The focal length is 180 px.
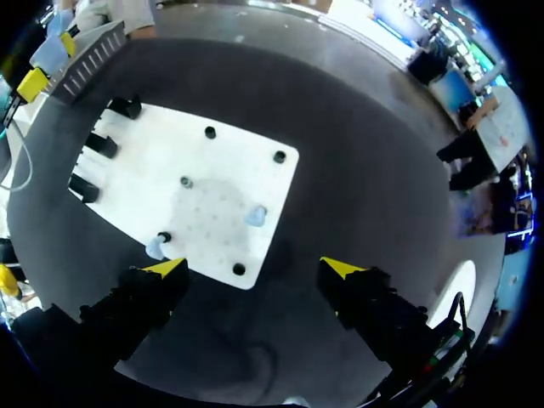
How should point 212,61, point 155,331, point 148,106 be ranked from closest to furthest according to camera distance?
point 155,331
point 148,106
point 212,61

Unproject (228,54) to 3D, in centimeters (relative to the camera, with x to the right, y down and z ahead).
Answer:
(-5.3, -22.8, 21.5)

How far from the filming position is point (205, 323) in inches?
6.09

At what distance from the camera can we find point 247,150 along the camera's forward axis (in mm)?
184

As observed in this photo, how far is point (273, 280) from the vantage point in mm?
170

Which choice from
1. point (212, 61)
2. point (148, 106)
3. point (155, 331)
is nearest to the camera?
point (155, 331)

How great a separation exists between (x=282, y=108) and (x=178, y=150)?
0.439ft

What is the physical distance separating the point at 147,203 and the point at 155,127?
3.68 inches

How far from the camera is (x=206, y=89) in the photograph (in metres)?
0.199

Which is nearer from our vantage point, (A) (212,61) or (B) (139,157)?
(B) (139,157)

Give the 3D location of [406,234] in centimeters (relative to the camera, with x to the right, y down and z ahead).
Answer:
(20.9, 5.2, 19.4)

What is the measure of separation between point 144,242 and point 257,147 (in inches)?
6.29

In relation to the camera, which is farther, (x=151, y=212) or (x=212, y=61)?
(x=212, y=61)

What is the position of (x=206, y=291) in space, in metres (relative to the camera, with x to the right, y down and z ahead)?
(-0.056, 0.096, 0.161)

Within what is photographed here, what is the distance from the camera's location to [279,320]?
0.163 metres

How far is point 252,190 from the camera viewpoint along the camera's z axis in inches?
6.99

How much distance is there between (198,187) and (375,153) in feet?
0.752

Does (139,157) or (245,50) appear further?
(245,50)

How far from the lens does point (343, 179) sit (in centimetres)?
19.6

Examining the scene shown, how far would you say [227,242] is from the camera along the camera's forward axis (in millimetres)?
167

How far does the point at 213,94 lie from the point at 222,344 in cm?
30.5

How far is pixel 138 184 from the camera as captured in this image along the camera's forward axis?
16.7cm

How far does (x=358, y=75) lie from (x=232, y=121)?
395mm
